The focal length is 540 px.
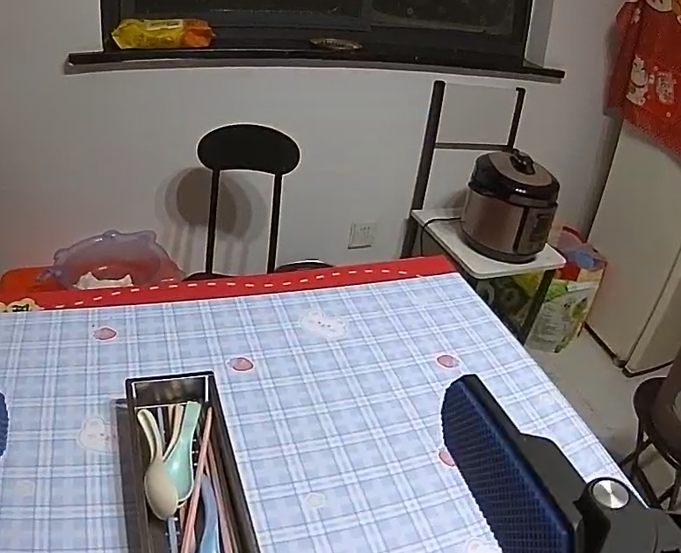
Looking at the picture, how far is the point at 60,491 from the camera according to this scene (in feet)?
1.471

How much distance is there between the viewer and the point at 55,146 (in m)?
1.234

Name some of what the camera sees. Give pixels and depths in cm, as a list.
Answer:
- rice cooker (510, 205): 145.1 cm
- black chair (249, 149): 125.8 cm
- metal tray (199, 508): 46.5 cm
- mint-green spoon (183, 455): 49.2 cm
- blue checked tablecloth (49, 389): 55.0 cm

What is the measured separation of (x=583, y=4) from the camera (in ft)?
5.289

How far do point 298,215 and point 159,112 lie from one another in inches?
21.04

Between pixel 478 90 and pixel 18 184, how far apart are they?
1414 millimetres

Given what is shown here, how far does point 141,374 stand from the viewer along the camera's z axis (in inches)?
23.80

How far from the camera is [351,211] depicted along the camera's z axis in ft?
5.602

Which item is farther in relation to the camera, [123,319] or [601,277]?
[601,277]

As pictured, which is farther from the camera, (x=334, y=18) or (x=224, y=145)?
(x=334, y=18)

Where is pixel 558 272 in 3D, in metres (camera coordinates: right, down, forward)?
(0.786, 0.001, 1.828)

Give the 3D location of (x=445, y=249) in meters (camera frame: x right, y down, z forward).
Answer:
(0.324, -0.079, 1.645)

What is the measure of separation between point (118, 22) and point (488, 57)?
46.33 inches

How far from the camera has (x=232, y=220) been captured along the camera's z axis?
5.072 ft

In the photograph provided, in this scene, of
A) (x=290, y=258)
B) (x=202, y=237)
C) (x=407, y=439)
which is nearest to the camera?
(x=407, y=439)

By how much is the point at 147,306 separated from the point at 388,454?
0.381 m

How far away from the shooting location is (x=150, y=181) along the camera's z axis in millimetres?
1394

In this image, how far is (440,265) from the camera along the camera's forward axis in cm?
90.6
